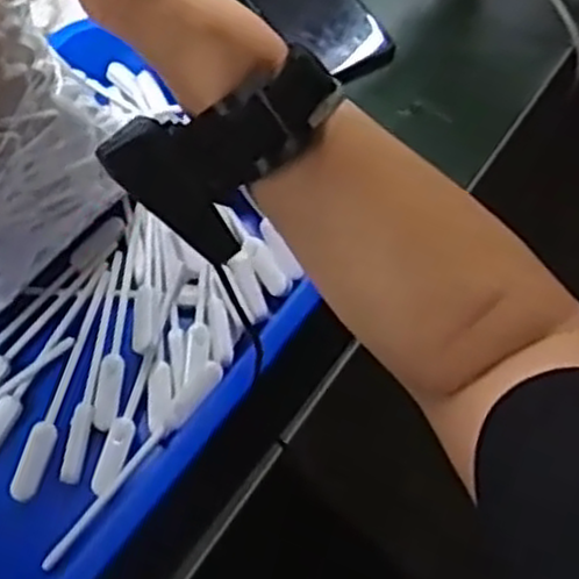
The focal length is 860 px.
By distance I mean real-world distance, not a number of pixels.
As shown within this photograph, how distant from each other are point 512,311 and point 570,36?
338mm

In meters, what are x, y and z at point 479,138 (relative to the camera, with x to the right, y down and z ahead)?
(0.127, -0.103, 0.588)

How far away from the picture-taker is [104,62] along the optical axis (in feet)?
1.936

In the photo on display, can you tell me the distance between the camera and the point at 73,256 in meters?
0.541

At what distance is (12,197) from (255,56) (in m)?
0.163

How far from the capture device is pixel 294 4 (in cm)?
65.3

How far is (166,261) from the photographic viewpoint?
1.757ft

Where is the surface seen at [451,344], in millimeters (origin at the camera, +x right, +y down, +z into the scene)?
(66, 22, 371)

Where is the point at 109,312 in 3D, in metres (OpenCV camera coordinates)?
(-0.112, 0.013, 0.528)

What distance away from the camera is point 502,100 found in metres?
0.603

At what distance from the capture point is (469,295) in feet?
1.197

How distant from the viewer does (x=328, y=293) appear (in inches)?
16.56

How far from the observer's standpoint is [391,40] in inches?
24.79

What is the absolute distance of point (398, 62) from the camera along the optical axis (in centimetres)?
62.5

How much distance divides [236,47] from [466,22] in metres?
0.362
